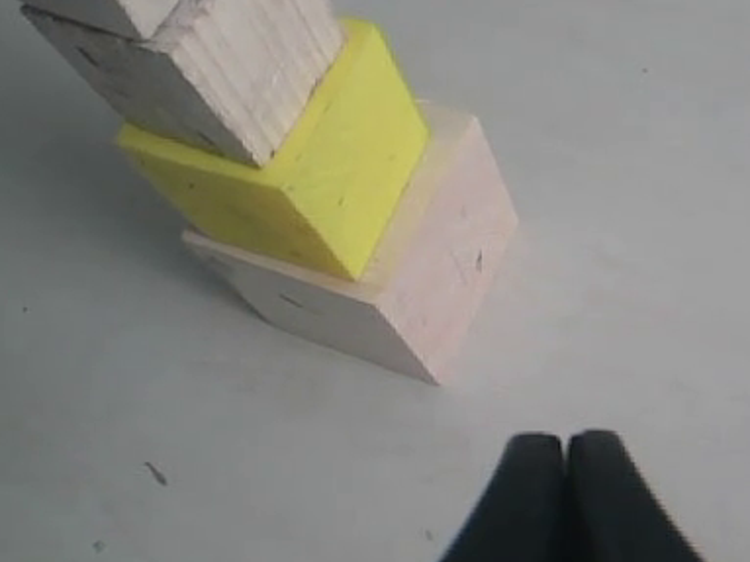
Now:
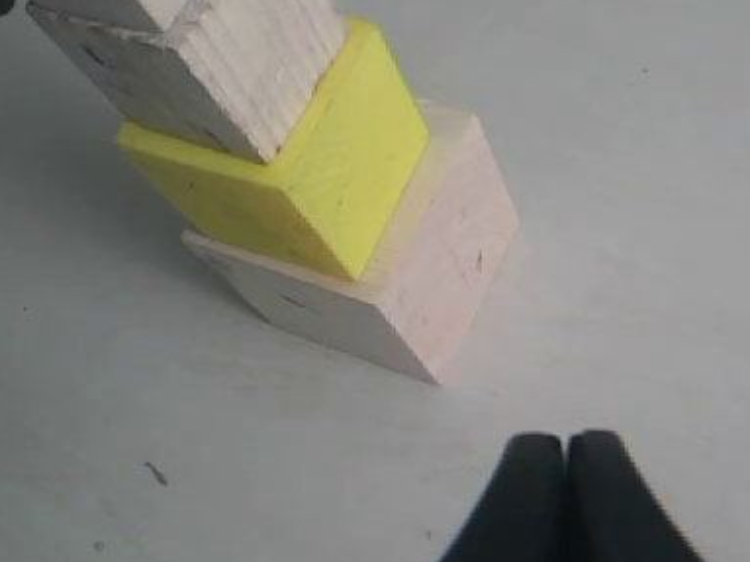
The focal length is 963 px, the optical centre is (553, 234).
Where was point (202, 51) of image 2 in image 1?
[195, 56]
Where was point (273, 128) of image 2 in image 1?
[267, 132]
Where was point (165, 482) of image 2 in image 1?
[164, 482]
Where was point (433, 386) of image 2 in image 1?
[433, 386]
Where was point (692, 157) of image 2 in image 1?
[692, 156]
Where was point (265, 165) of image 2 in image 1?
[259, 168]
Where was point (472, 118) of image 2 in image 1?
[472, 119]
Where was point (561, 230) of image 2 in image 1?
[560, 229]
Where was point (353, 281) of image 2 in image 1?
[353, 281]
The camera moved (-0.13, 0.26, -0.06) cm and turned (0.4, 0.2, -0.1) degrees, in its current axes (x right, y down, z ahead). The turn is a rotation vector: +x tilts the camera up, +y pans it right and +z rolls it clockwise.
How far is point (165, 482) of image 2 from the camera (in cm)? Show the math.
Same point in image 1: (164, 482)
Lens distortion: small
Corrected for the turn = (164, 482) rotated by (-0.4, -0.2, 0.1) degrees = (159, 489)
Disparity in y = 489 - 482 = 7 px, too small to triangulate
Estimated depth: about 38.6 cm
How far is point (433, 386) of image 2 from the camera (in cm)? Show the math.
Same point in image 1: (433, 386)
Lens distortion: small
Corrected for the turn = (433, 386) rotated by (-0.4, -0.2, 0.1) degrees = (429, 393)
Disparity in y = 393 - 386 = 7 px, too small to triangulate
Estimated depth: about 38.5 cm
